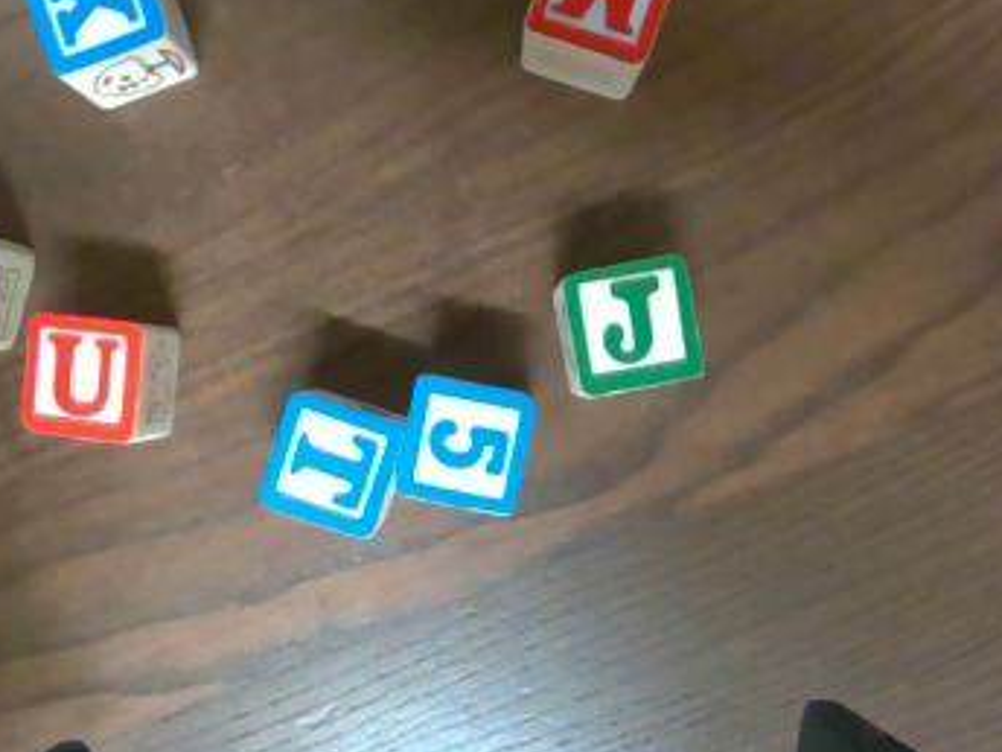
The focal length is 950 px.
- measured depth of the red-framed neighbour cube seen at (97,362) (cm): 23.8
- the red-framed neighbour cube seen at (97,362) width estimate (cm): 3.7
